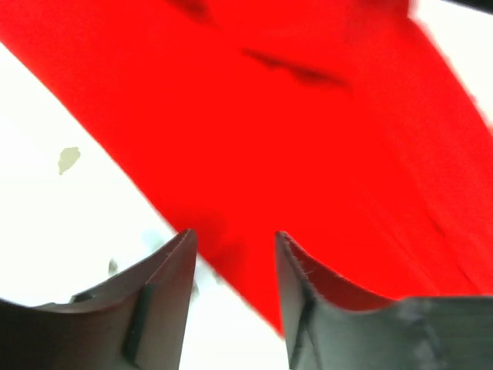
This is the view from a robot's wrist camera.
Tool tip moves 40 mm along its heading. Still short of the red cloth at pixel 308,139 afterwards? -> Yep.
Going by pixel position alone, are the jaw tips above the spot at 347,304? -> Yep.
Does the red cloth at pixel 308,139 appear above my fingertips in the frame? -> Yep.
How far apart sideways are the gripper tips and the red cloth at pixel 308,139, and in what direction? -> From here, 4.6 cm right.
